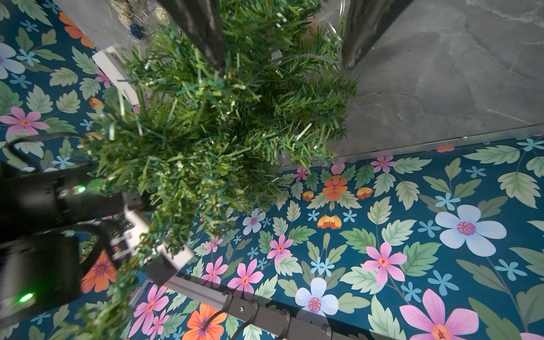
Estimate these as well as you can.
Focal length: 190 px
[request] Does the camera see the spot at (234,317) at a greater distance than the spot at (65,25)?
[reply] no
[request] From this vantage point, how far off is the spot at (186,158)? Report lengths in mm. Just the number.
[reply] 149
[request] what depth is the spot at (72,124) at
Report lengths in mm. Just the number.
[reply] 573
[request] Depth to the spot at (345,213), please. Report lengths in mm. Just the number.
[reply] 470
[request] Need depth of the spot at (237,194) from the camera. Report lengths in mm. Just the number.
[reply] 146
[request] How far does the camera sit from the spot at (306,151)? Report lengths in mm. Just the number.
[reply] 172
